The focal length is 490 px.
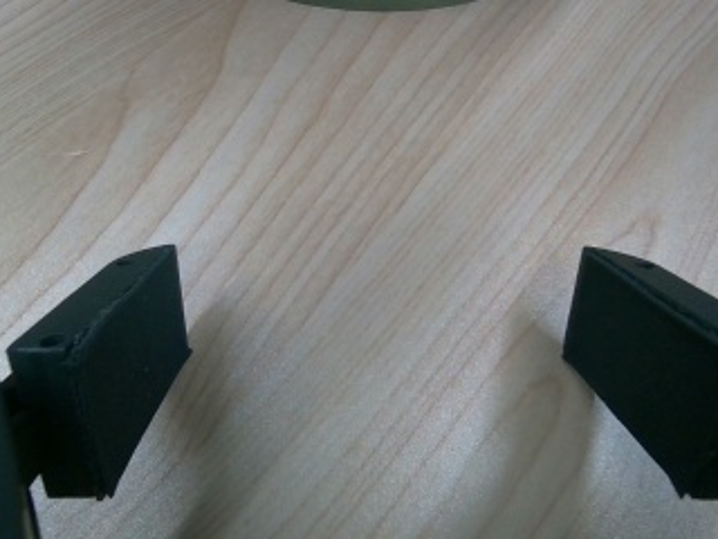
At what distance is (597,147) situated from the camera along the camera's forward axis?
0.13m

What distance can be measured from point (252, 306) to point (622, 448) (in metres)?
0.08

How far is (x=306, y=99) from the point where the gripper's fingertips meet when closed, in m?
0.06

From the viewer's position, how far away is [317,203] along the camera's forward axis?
0.383ft

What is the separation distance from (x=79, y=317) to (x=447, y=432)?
0.07m

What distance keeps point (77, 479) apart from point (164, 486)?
0.03 metres

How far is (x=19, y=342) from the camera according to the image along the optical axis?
0.193 feet

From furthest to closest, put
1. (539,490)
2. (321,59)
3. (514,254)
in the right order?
1. (321,59)
2. (514,254)
3. (539,490)

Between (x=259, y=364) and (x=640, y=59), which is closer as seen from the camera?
(x=259, y=364)

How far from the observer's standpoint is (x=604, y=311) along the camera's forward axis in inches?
3.22

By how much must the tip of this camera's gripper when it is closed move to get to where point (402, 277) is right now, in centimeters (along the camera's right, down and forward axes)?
(0.5, -0.6, -0.4)

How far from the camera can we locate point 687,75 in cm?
14.1

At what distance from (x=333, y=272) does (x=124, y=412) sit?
0.174 ft

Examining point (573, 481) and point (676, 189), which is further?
point (676, 189)

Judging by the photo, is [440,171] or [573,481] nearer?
[573,481]

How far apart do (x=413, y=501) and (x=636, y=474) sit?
1.67 inches

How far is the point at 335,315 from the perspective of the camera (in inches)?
4.12

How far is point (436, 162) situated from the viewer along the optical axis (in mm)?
124

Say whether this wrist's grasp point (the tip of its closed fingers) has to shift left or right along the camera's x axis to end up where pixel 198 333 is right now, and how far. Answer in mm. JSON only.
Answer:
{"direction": "left", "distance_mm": 39}

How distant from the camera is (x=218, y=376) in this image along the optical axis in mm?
98

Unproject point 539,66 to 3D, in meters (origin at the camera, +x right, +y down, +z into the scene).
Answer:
(0.051, -0.058, 0.140)

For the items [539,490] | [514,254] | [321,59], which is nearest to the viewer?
[539,490]

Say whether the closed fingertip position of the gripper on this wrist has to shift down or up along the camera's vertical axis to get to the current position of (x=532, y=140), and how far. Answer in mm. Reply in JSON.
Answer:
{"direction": "up", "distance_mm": 41}

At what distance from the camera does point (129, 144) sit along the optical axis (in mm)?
122

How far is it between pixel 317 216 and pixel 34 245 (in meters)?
0.07

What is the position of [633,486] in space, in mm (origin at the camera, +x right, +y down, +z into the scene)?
(51, 41, 93)

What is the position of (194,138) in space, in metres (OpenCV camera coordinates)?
(-0.043, -0.034, 0.124)
